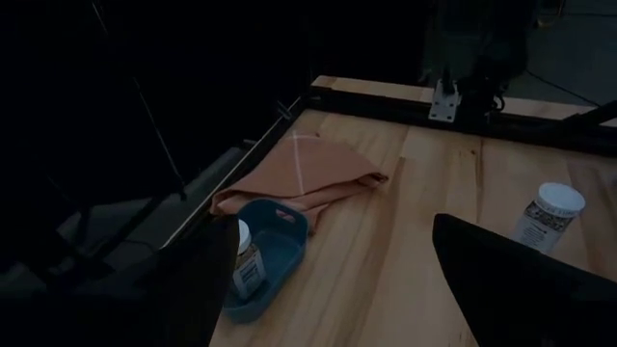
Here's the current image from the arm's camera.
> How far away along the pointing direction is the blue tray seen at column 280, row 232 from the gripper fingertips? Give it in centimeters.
31.3 cm
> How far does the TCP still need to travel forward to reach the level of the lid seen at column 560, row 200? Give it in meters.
0.223 m
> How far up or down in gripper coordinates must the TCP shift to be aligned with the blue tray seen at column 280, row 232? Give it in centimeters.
18.3 cm down
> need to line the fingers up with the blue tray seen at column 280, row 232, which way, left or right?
left
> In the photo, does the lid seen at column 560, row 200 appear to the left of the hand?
no
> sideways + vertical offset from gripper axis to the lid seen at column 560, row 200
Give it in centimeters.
27.1 cm right and 9.0 cm down
